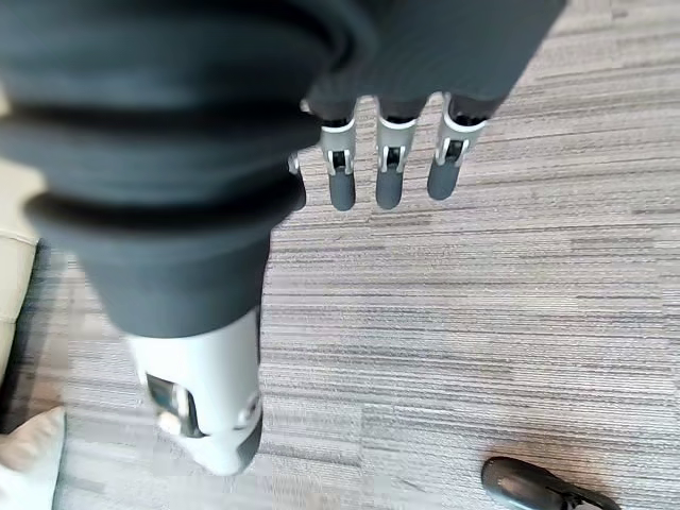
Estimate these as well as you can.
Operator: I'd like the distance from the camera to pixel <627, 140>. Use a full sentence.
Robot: The camera is separated from pixel <627, 140> by 54.8 cm.
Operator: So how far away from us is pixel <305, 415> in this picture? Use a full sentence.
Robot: Pixel <305, 415> sits 60.1 cm from the camera.
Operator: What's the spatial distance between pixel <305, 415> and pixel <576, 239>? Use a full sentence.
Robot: Measured in 3D, the distance from pixel <305, 415> to pixel <576, 239> is 53.6 cm.
